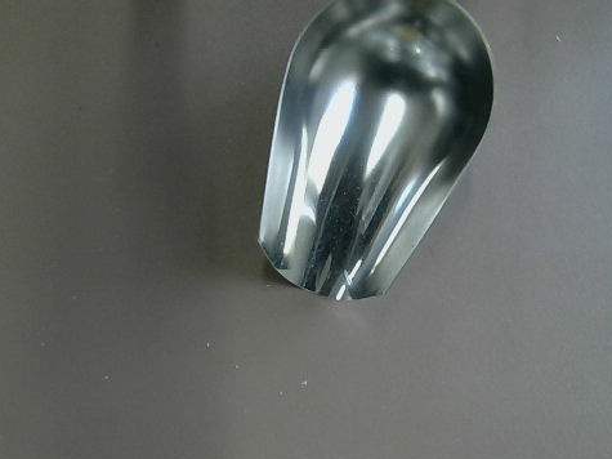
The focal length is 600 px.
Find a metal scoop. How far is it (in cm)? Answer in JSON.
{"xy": [384, 110], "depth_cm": 28.9}
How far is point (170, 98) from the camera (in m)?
0.30
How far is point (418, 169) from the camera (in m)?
0.29
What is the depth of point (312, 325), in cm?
30.8
